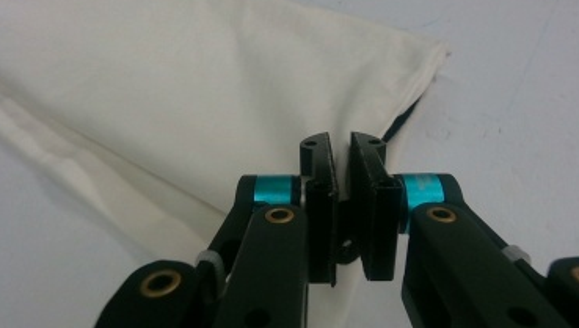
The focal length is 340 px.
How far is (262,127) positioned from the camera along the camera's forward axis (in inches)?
7.32

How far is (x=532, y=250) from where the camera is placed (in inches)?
5.59

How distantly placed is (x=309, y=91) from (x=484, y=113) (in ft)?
0.336

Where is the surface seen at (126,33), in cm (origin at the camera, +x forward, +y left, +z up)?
(24.4, 11.4, 9.2)

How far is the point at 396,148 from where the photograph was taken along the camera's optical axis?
180 millimetres

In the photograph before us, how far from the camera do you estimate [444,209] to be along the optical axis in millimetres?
73

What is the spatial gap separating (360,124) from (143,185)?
11.1 cm

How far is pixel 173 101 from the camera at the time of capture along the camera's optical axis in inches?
8.06

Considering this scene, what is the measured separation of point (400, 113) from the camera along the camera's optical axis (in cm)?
19.0

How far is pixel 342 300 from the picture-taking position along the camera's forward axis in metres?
0.133

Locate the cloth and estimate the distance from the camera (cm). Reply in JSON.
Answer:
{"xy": [168, 71], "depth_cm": 22.1}

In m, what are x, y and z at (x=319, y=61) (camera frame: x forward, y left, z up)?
(0.202, -0.018, 0.061)

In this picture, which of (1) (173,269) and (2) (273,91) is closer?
(1) (173,269)

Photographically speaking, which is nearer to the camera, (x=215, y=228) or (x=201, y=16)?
(x=215, y=228)

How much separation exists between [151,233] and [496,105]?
20.0 centimetres

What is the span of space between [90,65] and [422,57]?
0.210 metres

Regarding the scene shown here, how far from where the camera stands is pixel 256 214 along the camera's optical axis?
7.3 centimetres

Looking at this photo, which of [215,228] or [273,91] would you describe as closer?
[215,228]
